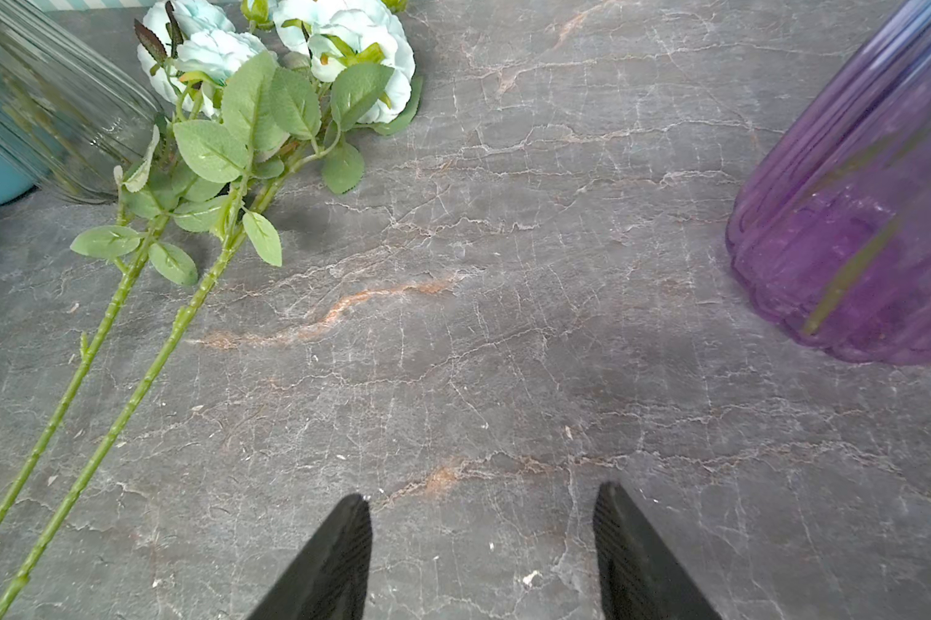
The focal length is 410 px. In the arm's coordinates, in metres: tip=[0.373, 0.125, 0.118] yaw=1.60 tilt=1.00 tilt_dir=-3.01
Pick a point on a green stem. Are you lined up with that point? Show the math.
Green stem: at (88, 353)
Where the gripper would land if lowered vertically: (517, 539)
Error right in the picture ≈ -0.270 m
Error up in the picture ≈ 0.096 m
Picture right, in the arm's axes = (cos(yaw), sin(yaw)) = (cos(1.60), sin(1.60)) = (-0.029, 1.000)
Picture up, in the arm's axes = (-sin(yaw), cos(yaw)) = (-1.000, -0.029)
Move = error right × picture right + error up × picture up = -0.270 × (-0.029, 1.000) + 0.096 × (-1.000, -0.029) = (-0.088, -0.273) m
Goal = tip + move = (0.373, 0.125) + (-0.088, -0.273) = (0.285, -0.148) m
Length of the move = √((-0.088)² + (-0.273)²) = 0.287 m
Lined up (within 0.02 m)? 0.287 ≥ 0.02, so no
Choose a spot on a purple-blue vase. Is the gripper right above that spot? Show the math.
Purple-blue vase: at (900, 230)
Where the gripper would land if lowered vertically: (517, 539)
Error right in the picture ≈ 0.150 m
Error up in the picture ≈ 0.090 m
Picture right, in the arm's axes = (cos(yaw), sin(yaw)) = (cos(1.60), sin(1.60)) = (-0.029, 1.000)
Picture up, in the arm's axes = (-sin(yaw), cos(yaw)) = (-1.000, -0.029)
Move = error right × picture right + error up × picture up = 0.150 × (-0.029, 1.000) + 0.090 × (-1.000, -0.029) = (-0.094, 0.147) m
Goal = tip + move = (0.373, 0.125) + (-0.094, 0.147) = (0.279, 0.272) m
Length of the move = √((-0.094)² + 0.147²) = 0.174 m
Lined up (within 0.02 m)? 0.174 ≥ 0.02, so no
